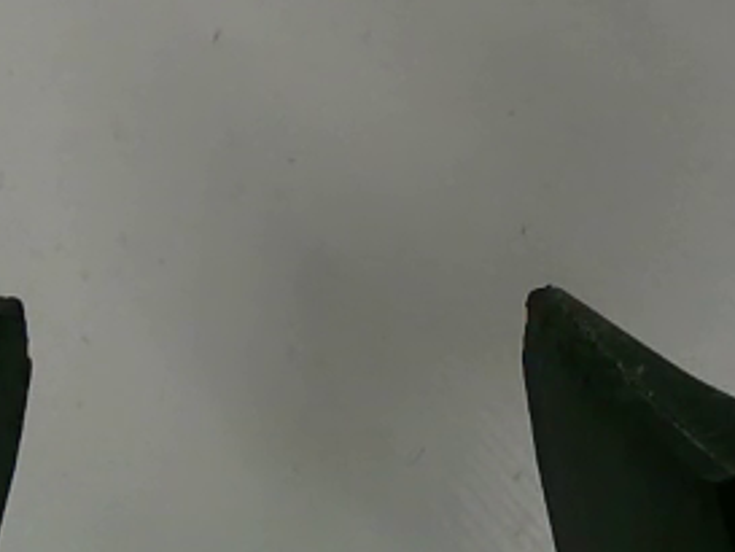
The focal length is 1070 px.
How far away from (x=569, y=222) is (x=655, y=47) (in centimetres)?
4.3

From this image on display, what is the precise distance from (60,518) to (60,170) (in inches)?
4.32

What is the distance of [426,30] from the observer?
24.8 cm

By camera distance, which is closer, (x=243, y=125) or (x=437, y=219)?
(x=437, y=219)

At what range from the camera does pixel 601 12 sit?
0.229 metres

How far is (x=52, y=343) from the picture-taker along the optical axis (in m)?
0.323

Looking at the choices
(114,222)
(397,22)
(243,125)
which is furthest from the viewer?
(114,222)

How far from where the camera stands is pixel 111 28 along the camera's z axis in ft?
0.953

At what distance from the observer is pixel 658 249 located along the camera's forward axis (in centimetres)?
23.3

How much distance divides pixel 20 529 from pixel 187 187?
13.5 cm

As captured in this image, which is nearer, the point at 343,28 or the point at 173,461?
the point at 343,28

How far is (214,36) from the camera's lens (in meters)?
0.276

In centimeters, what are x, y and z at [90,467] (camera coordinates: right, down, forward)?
(-8.5, 5.8, 32.6)

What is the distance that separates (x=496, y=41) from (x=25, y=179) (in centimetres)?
15.5

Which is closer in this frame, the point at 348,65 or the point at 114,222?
the point at 348,65

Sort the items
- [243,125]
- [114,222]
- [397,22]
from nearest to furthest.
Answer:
[397,22] < [243,125] < [114,222]

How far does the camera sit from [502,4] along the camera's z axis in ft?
0.782

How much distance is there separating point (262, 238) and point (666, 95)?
4.31 inches

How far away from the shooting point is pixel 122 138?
11.66 inches

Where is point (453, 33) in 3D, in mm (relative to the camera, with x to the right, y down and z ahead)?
(20, -56, 245)

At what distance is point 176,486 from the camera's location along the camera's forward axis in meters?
0.310

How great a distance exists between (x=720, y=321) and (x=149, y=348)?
0.156 m

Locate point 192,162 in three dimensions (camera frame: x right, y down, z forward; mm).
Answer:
(-48, -31, 287)
